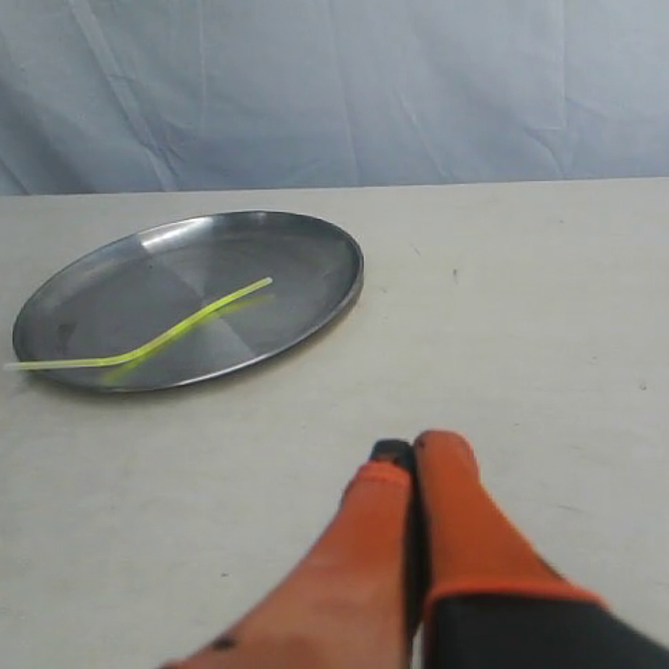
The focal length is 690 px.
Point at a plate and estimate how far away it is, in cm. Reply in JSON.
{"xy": [123, 293], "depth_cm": 56.6}
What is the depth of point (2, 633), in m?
0.31
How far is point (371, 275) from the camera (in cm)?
56.1
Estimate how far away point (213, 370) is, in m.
0.46
